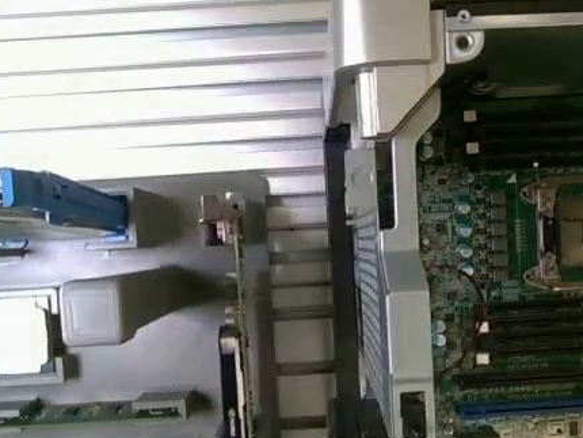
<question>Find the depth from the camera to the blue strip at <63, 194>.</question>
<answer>0.253 metres.</answer>
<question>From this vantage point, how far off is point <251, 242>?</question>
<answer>0.374 metres.</answer>
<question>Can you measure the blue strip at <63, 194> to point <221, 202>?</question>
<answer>0.087 metres.</answer>
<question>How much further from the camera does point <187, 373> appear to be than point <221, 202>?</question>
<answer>0.055 metres.</answer>
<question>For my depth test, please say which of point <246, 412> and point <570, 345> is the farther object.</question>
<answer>Point <570, 345>.</answer>
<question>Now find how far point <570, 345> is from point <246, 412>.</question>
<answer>0.223 metres.</answer>
